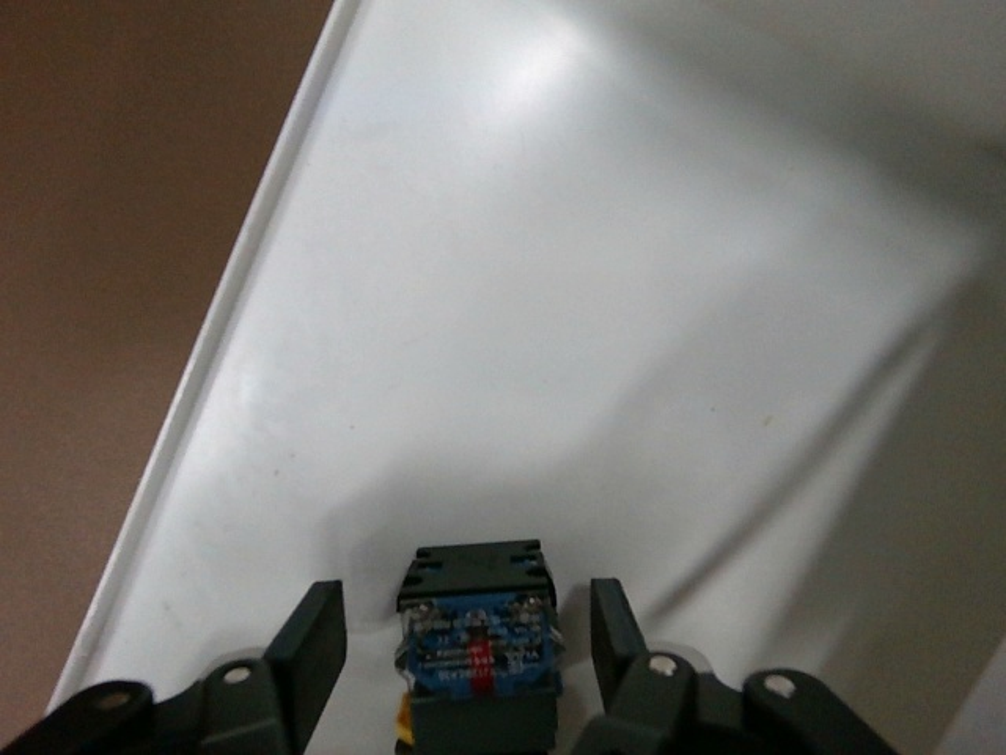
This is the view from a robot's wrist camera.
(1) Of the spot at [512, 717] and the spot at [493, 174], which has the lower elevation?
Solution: It's the spot at [493, 174].
